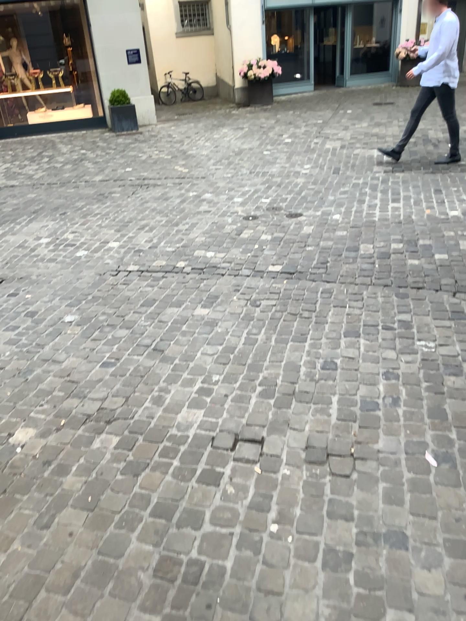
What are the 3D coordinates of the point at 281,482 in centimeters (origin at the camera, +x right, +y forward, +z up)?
(20, 202, -71)

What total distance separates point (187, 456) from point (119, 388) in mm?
659

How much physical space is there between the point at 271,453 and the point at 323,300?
1.50 m

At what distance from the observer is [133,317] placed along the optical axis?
3.40 meters

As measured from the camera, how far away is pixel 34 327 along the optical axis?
3365mm

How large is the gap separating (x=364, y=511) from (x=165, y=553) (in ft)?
2.37

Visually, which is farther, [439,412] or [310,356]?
[310,356]

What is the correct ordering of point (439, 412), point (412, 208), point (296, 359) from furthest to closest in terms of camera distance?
point (412, 208) > point (296, 359) > point (439, 412)

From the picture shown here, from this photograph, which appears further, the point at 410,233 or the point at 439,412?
the point at 410,233

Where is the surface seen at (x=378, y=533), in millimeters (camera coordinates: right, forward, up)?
(508, 1777, -796)

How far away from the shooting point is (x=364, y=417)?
233cm

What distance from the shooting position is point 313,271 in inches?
153

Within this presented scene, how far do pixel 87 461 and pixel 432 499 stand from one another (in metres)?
1.39

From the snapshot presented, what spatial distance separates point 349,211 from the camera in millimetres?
4922

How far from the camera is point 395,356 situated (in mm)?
2764

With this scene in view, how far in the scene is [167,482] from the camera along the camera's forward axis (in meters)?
2.06

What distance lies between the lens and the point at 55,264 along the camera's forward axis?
443 centimetres

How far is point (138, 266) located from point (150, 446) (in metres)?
2.20

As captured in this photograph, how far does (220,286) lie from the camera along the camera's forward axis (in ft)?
12.4

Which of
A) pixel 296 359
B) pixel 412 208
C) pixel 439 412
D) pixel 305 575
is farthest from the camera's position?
pixel 412 208

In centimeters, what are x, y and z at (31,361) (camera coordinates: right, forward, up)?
(-116, 297, -33)

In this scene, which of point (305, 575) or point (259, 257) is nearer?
point (305, 575)

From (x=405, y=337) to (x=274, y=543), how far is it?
1.59 m
